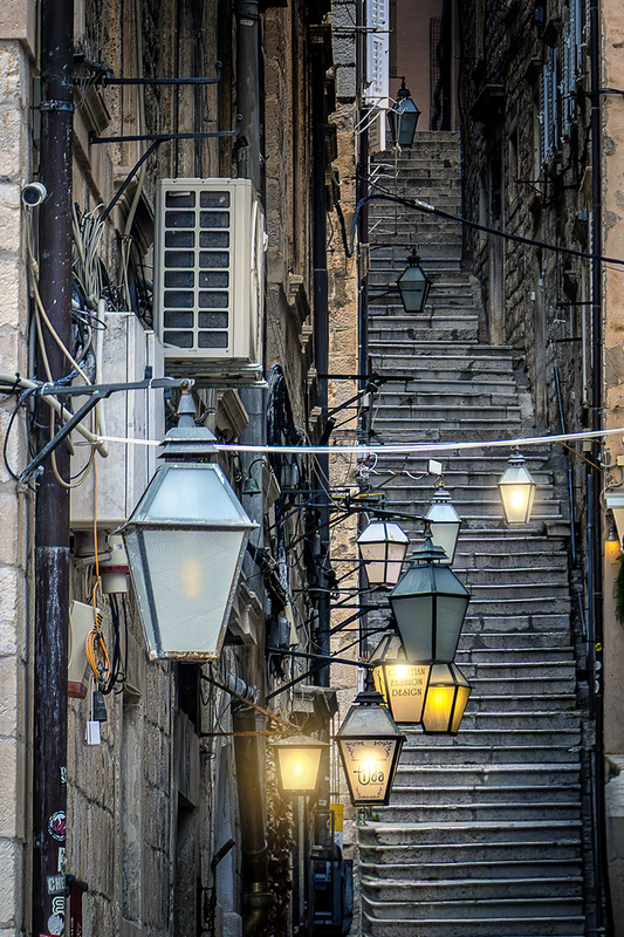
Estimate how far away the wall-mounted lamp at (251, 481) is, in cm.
1800.0
